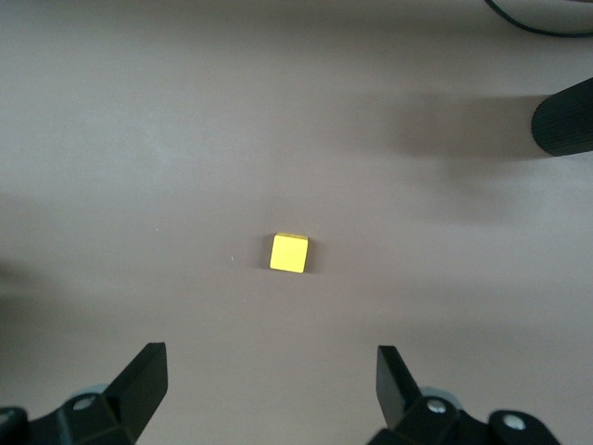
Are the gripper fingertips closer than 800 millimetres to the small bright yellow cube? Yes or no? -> Yes.
